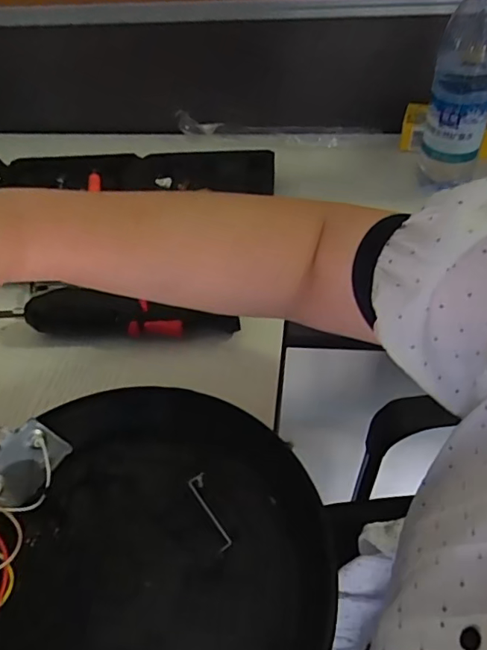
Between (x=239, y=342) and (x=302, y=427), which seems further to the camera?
(x=302, y=427)

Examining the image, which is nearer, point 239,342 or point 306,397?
point 239,342

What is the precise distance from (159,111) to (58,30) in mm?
158

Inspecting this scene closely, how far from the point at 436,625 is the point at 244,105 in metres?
0.66

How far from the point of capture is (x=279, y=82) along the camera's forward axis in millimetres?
686

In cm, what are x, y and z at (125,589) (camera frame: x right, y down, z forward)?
(-7.6, 17.2, 33.9)

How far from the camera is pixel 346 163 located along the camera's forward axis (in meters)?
0.66

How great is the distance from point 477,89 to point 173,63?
38.6 cm

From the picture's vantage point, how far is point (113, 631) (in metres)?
0.32

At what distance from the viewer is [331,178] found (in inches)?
26.01

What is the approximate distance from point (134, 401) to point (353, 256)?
0.19 metres

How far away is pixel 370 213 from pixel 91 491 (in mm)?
278

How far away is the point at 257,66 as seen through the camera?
0.67m

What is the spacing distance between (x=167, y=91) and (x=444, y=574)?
676 millimetres

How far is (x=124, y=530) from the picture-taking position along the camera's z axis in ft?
1.18

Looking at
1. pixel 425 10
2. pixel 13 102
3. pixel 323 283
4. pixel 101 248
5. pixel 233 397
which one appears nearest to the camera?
pixel 101 248

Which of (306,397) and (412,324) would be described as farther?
(306,397)

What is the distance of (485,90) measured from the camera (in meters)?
0.51

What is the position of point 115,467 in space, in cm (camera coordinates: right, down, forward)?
(-9.4, 10.5, 38.4)

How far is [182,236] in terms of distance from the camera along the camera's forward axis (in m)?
0.31

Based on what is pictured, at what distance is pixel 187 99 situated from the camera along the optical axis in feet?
2.38

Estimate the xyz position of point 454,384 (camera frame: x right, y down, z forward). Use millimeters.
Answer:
(132, 37, 320)

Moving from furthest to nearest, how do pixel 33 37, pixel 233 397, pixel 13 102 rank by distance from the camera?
pixel 13 102, pixel 33 37, pixel 233 397
